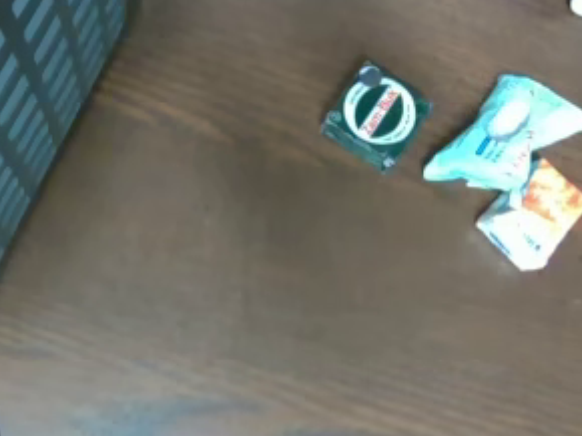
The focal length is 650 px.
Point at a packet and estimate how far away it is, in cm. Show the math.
Position in the image: (530, 117)
Opposite edges: (474, 186), (553, 92)
Size in the image = √((553 - 474)² + (186 - 92)²) = 123 px
Real size ≈ 9.7 cm
Depth = focal length · real size / size in the image = 650 · 9.7 / 123 = 51.3 cm
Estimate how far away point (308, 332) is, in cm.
47.1
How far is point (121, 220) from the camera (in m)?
0.472
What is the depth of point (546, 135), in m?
0.498
